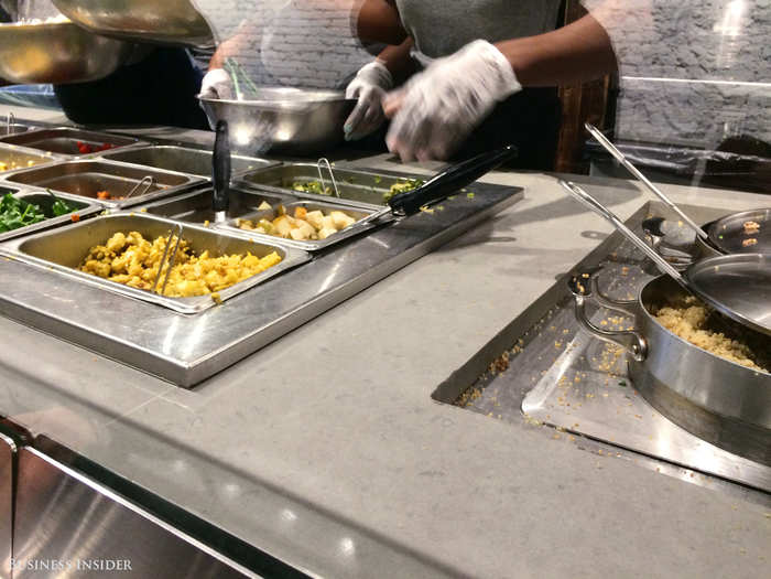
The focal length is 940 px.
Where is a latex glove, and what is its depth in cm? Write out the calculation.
Location: (447, 102)
Edge pixels: (389, 149), (505, 56)
Apparent size = sqrt((505 - 389)**2 + (149 - 56)**2) = 149 px
Actual size ~ 20.9 cm
Distance = focal length * actual size / apparent size = 940 * 20.9 / 149 = 131.9 cm
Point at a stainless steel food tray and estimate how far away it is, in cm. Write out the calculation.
Location: (249, 210)
Edge pixels: (143, 207), (375, 223)
Apparent size = sqrt((375 - 143)**2 + (223 - 207)**2) = 233 px
Actual size ~ 32.8 cm
Distance = focal length * actual size / apparent size = 940 * 32.8 / 233 = 132.3 cm
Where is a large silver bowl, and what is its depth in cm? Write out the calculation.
Location: (283, 120)
Edge pixels: (209, 119), (345, 119)
Apparent size = 345 - 209 = 136 px
Actual size ~ 22.3 cm
Distance = focal length * actual size / apparent size = 940 * 22.3 / 136 = 154.1 cm
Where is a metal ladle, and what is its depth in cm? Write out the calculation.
Location: (642, 178)
Edge pixels: (584, 124), (707, 238)
Apparent size = sqrt((707 - 584)**2 + (238 - 124)**2) = 168 px
Actual size ~ 20.0 cm
Distance = focal length * actual size / apparent size = 940 * 20.0 / 168 = 111.9 cm
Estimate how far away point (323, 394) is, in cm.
90.2
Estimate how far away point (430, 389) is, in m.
0.91
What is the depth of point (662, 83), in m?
1.62
